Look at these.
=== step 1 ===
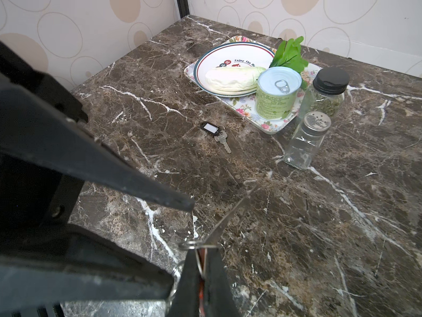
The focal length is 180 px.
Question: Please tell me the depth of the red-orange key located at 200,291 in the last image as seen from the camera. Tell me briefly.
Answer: 6.9cm.

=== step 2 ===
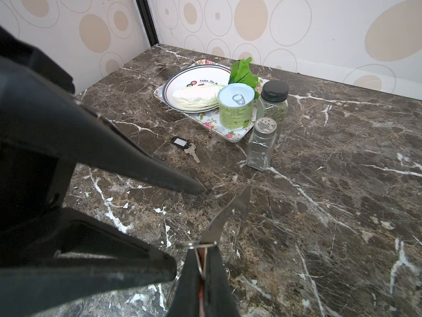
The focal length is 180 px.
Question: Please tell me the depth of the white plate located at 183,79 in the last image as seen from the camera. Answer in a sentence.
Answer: The depth is 51.1cm.

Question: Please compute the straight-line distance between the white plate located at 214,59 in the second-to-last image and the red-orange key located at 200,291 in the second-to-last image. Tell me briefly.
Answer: About 49.8cm apart.

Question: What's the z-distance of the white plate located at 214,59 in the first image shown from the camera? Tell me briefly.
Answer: Estimated at 47.0cm.

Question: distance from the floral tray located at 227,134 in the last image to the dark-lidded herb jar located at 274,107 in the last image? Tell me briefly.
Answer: 11.7cm

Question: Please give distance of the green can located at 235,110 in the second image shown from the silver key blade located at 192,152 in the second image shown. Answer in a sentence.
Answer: The distance is about 11.8cm.

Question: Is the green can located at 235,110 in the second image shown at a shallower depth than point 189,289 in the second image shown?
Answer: No.

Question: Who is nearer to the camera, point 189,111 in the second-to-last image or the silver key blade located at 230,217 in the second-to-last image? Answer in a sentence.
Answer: The nearer one is the silver key blade located at 230,217 in the second-to-last image.

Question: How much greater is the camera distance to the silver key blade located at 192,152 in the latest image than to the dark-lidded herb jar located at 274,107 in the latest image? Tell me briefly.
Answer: 7.1cm farther.

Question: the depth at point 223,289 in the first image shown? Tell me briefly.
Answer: Around 6.6cm.

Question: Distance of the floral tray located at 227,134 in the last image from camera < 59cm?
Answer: Yes.

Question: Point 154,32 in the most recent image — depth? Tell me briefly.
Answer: Estimated at 73.5cm.

